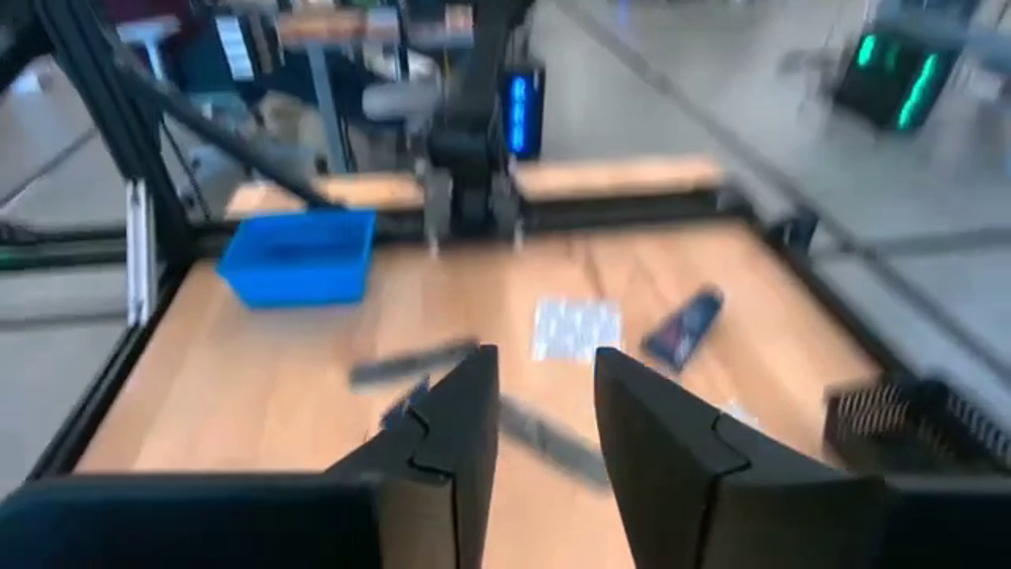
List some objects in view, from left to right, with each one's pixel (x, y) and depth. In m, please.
- blue plastic bin: [316, 258], 0.592 m
- small white object: [571, 329], 0.535 m
- small dark blue object: [676, 340], 0.504 m
- black computer tower: [893, 79], 3.039 m
- black mesh basket: [905, 425], 0.429 m

